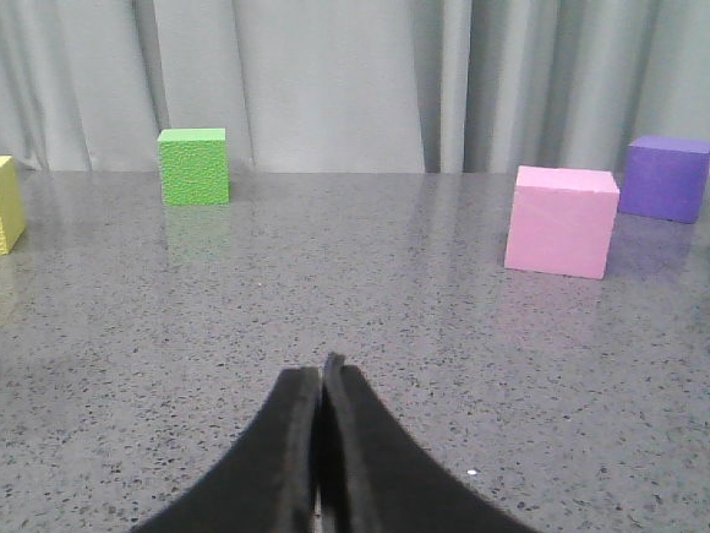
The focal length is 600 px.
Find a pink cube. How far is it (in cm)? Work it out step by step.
Position in the image: (564, 207)
Endpoints: (555, 274), (569, 169)
Size in pixels = sqrt((569 - 555)**2 + (274 - 169)**2) = 106 px
True size ~ 7.5 cm
Depth = focal length * true size / size in pixels = 600 * 7.5 / 106 = 42.5 cm
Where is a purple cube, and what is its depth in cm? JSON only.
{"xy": [667, 168], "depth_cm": 50.9}
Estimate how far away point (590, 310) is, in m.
0.360
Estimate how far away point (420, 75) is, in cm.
66.5
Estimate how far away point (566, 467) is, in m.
0.235
